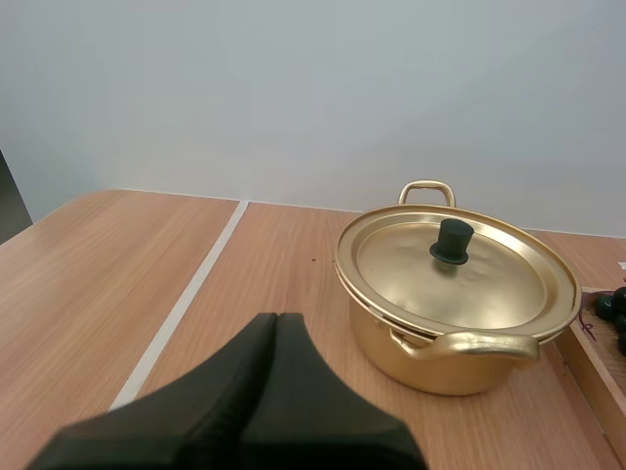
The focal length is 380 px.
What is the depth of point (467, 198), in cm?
47.2
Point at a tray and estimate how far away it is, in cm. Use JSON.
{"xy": [592, 357], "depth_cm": 26.9}
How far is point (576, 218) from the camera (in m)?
0.469
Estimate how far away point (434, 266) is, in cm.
26.6
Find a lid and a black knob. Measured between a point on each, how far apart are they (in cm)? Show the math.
Lid: pixel (409, 268), depth ≈ 26.6 cm
Black knob: pixel (455, 232), depth ≈ 26.2 cm
Gap in the image plane ≈ 4.0 cm
Depth gap = 26.6 - 26.2 = 0.4 cm
Total distance = sqrt(gap in the image plane^2 + depth gap^2) = sqrt(4.0^2 + 0.4^2) = 4.0 cm
